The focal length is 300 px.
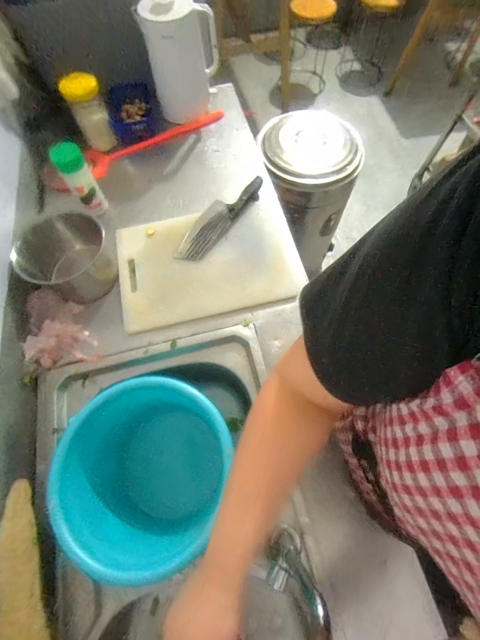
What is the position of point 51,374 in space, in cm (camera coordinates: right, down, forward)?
(-38.0, 10.9, 60.0)

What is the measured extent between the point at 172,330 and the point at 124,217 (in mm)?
358

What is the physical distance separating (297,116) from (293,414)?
3.759 ft

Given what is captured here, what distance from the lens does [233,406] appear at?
73.8cm

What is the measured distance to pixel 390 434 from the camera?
8.83 inches

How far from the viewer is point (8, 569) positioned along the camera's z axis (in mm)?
414

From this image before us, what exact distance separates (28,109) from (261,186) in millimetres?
612

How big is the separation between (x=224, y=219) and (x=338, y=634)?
790 millimetres

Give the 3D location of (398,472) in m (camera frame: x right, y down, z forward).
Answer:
(0.113, 0.109, 0.212)

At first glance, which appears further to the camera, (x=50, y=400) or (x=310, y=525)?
(x=50, y=400)

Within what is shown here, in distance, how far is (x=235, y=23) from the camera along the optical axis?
204.4 centimetres

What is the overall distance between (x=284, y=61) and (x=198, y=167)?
2098 mm

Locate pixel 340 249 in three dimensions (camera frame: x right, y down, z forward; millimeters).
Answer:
(578, -405, 1710)

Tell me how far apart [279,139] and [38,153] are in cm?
73.6

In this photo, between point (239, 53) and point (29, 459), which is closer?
point (29, 459)

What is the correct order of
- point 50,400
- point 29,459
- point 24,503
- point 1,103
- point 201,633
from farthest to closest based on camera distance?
point 1,103, point 50,400, point 29,459, point 24,503, point 201,633

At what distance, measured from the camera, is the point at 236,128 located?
91.2 cm

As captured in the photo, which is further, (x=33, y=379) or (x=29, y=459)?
(x=33, y=379)

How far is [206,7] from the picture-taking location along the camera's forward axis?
2.360 feet

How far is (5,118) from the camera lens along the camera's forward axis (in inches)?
27.77

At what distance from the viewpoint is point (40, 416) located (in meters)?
0.57

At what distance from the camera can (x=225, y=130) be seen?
2.930ft

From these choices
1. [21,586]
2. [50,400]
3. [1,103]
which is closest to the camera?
[21,586]
